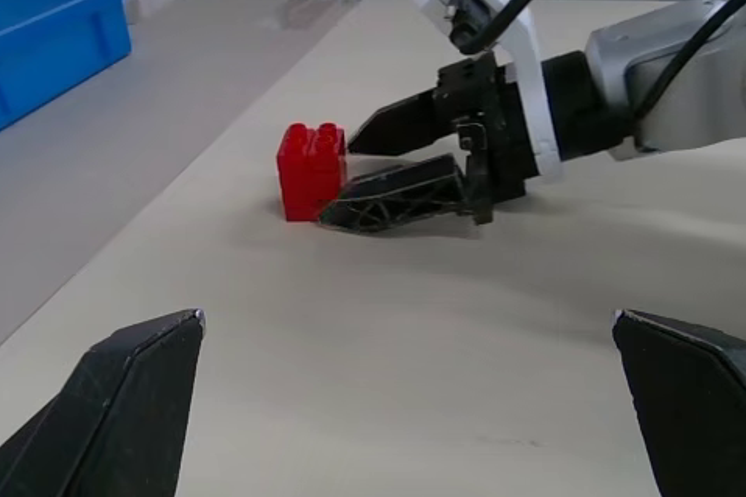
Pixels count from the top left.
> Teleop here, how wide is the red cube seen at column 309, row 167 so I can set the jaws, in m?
It measures about 0.034 m.
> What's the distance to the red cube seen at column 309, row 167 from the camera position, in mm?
302 mm or so.
